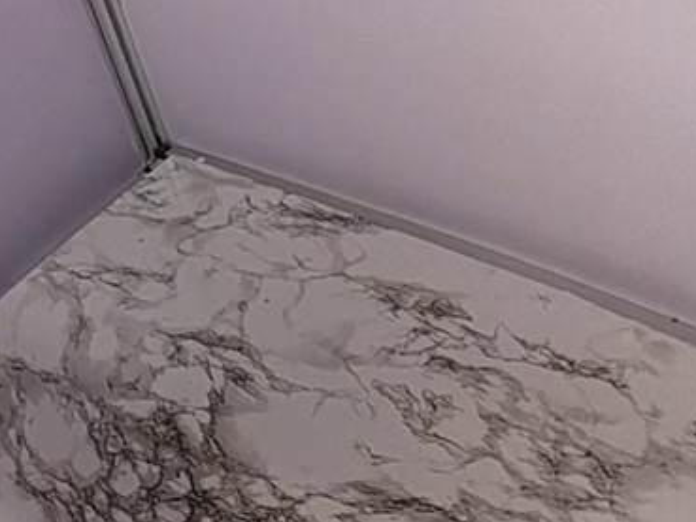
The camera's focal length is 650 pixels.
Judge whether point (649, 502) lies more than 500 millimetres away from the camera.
no
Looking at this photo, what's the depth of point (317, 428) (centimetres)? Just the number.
48.1
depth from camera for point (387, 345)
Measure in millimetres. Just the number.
530
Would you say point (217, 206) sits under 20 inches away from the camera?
no
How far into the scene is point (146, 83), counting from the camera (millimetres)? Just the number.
775
